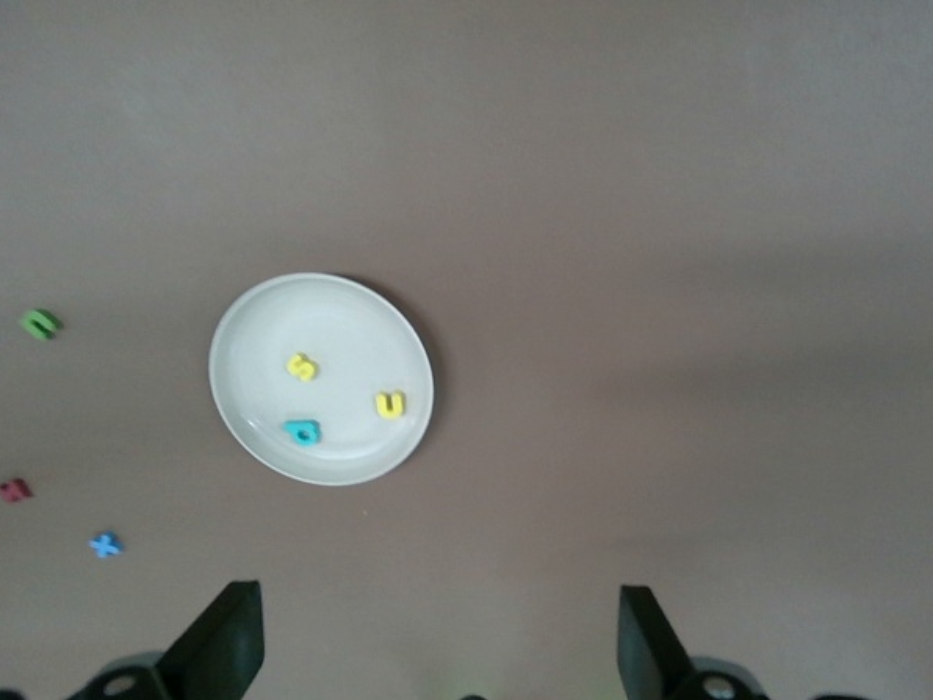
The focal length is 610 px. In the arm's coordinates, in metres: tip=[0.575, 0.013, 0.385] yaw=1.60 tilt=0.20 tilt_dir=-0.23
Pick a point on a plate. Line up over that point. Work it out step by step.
Plate: pixel (291, 321)
Spot straight below the gripper: (491, 311)
Gap right in the picture ≈ -0.176 m
Gap up in the picture ≈ -0.008 m
Picture right, in the arm's axes = (cos(yaw), sin(yaw)) = (cos(1.60), sin(1.60)) = (-0.029, 1.000)
Picture up, in the arm's axes = (-sin(yaw), cos(yaw)) = (-1.000, -0.029)
Move = gap right × picture right + gap up × picture up = -0.176 × (-0.029, 1.000) + (-0.008) × (-1.000, -0.029) = (0.013, -0.176) m
New position = tip + move = (0.575, 0.013) + (0.013, -0.176) = (0.588, -0.163) m
Length of the move = √(0.013² + (-0.176)²) = 0.176 m
Already lined up (within 0.02 m)? 0.176 ≥ 0.02, so no
